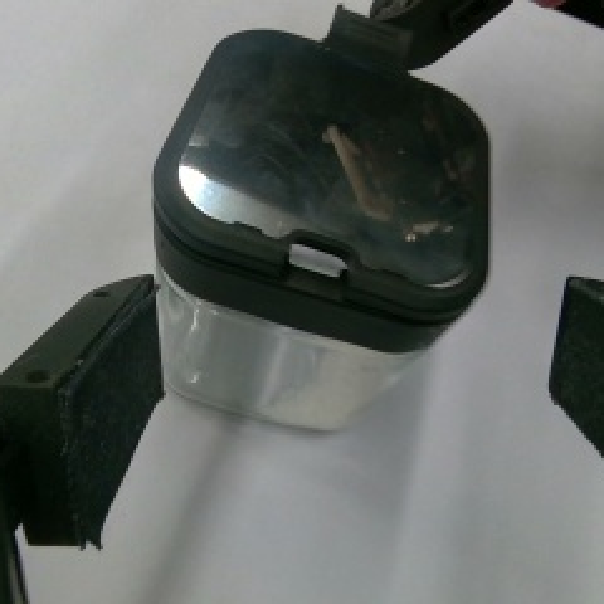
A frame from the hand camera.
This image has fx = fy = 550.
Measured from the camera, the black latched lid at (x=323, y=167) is 12.4 centimetres away.
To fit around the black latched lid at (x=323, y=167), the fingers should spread 7.4 centimetres.
